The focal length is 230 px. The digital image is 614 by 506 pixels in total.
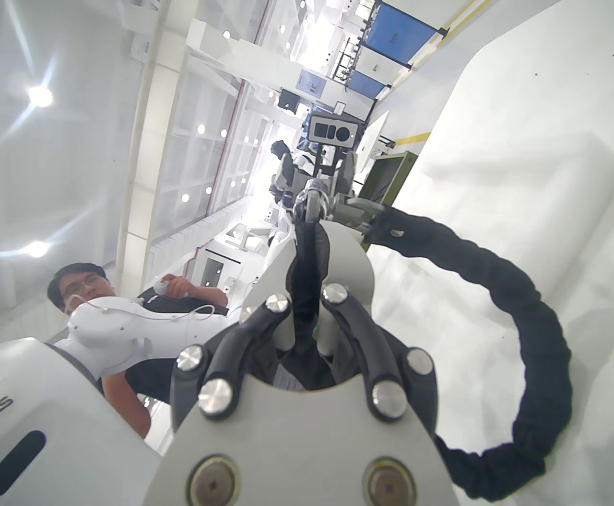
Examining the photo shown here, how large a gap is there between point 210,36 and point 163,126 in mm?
1478

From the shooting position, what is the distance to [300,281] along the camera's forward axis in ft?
0.38

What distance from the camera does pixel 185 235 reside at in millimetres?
5353

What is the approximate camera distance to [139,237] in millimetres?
3905

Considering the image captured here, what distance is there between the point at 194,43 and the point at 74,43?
4.756 feet

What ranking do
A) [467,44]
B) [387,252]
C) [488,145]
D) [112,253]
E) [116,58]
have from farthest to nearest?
[112,253], [116,58], [467,44], [387,252], [488,145]

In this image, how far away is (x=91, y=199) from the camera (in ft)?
10.48

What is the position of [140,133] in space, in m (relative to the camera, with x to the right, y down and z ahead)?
(-2.493, -1.676, 3.377)

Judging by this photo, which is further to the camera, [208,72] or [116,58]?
[208,72]

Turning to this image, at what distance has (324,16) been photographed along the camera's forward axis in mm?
5450

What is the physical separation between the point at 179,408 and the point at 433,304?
326mm

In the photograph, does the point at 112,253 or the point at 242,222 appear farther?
the point at 242,222

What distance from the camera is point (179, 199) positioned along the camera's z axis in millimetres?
4960

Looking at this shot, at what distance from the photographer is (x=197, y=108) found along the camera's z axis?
4398 mm

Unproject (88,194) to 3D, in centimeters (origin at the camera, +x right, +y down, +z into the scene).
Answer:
(-307.2, -69.3, 310.8)

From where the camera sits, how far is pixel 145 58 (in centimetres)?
301.7

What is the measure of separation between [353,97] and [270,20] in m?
2.44
